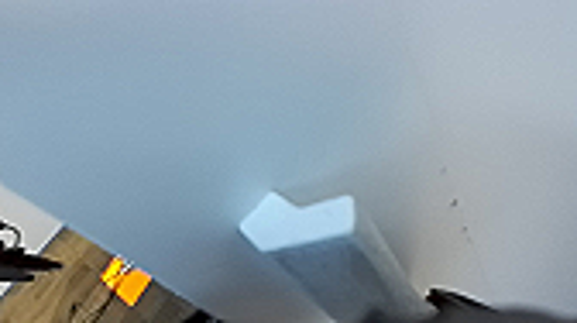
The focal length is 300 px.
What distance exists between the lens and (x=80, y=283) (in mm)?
2131

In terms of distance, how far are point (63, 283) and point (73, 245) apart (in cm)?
39.4

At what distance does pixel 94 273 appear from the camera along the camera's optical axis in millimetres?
2125

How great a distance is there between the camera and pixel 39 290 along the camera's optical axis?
237.2 cm

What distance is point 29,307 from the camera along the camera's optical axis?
227.4 centimetres

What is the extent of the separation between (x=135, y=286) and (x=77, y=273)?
79.2 cm

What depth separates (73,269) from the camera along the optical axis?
231.9 centimetres

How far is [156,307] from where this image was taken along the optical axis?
163.2cm

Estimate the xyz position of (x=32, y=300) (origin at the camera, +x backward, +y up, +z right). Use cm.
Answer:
(-232.5, -106.8, -193.7)

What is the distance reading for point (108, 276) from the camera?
6.596 feet

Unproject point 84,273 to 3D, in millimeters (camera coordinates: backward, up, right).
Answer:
(-2198, -804, -1447)

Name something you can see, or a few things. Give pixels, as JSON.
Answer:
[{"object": "plain white panel", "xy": [259, 104]}]

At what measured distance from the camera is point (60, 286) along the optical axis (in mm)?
2244
